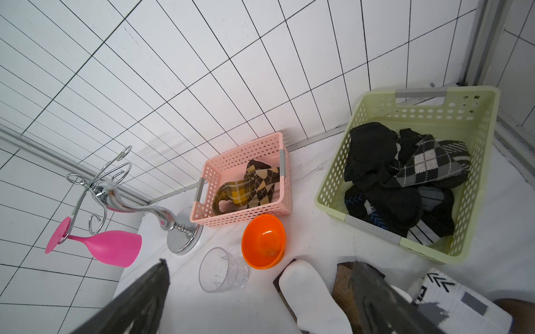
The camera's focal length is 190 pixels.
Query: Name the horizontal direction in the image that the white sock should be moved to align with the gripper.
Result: Left
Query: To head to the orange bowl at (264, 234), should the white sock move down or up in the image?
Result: Up
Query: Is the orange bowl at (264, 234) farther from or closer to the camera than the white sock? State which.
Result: Farther
